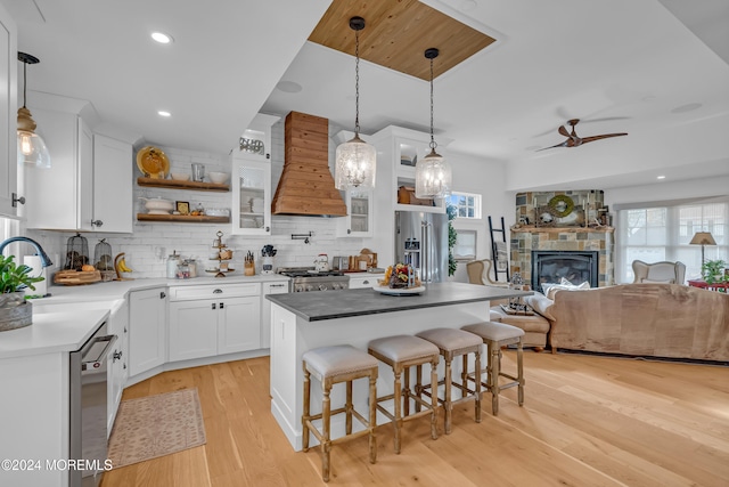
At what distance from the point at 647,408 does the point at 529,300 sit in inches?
71.3

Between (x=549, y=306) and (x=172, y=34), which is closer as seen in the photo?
(x=172, y=34)

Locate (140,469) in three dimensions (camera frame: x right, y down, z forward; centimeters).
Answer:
(-128, 129, 197)

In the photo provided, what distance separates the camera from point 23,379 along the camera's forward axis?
1.32 metres

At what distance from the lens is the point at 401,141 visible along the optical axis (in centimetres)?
463

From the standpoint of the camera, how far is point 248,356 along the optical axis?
3.86 metres

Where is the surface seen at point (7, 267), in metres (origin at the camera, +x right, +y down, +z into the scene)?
(-1.60, 0.11, 1.55)

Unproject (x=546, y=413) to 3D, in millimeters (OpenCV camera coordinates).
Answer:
(1385, 1294, 2633)

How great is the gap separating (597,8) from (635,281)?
5.36m

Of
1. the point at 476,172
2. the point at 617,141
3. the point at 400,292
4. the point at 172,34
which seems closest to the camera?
the point at 172,34

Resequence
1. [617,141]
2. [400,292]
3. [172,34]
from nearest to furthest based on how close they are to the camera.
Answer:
[172,34], [400,292], [617,141]

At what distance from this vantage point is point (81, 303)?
2449mm

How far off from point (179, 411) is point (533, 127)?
212 inches

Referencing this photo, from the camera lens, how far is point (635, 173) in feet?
17.6

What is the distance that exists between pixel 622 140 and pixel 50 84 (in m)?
6.87

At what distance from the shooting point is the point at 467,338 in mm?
2443

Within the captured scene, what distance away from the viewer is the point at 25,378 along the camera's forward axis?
1325mm

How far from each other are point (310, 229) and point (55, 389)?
3498 mm

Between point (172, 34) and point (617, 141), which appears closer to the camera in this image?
point (172, 34)

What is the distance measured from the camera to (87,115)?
289 centimetres

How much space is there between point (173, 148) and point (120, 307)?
7.23 feet

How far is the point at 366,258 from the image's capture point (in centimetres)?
480

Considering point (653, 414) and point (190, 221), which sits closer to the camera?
point (653, 414)
